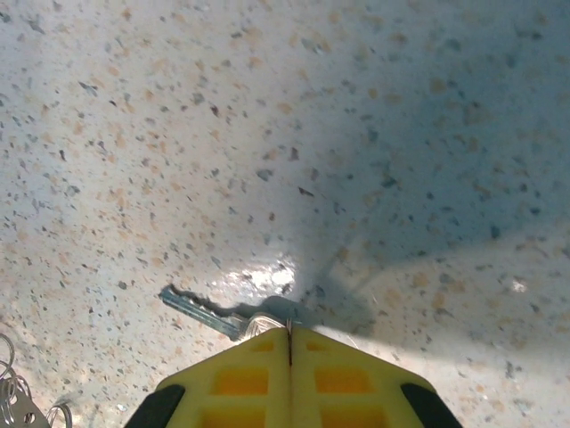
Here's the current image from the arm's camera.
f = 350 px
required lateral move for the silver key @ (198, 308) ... left
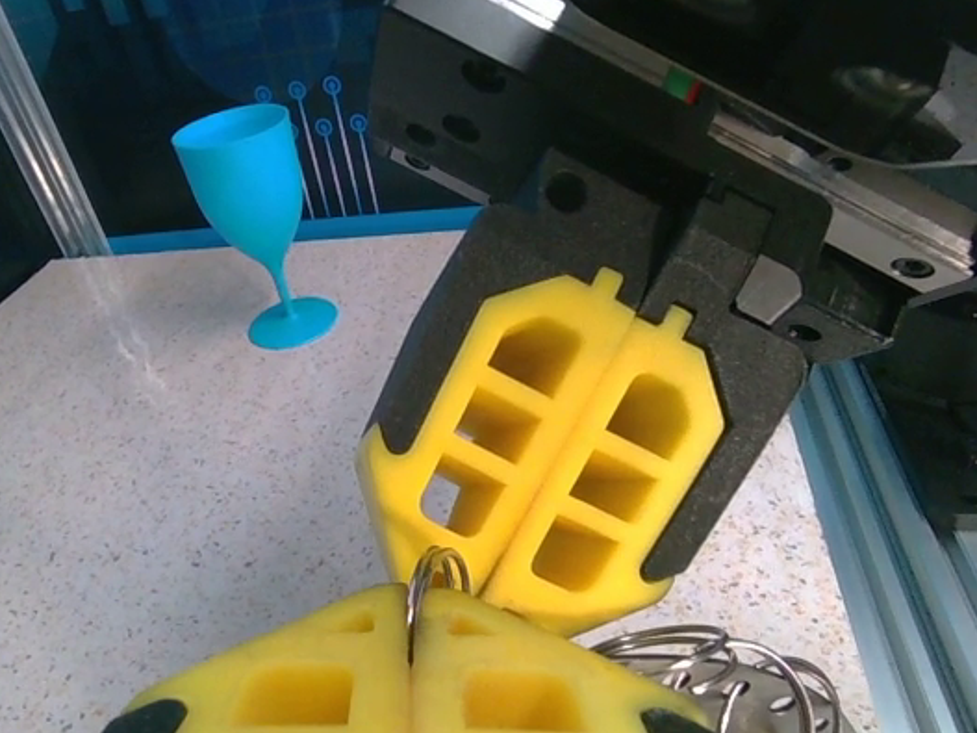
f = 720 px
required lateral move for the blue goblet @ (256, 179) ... left
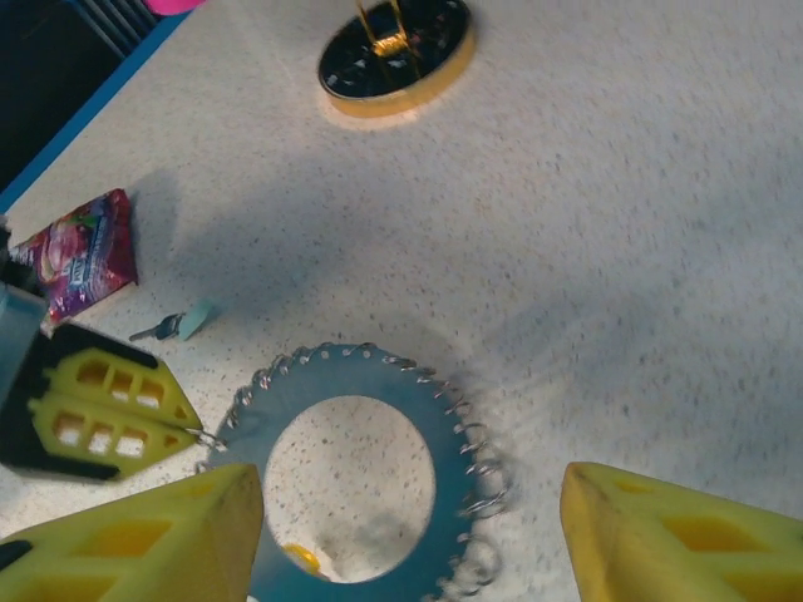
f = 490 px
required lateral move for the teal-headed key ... left
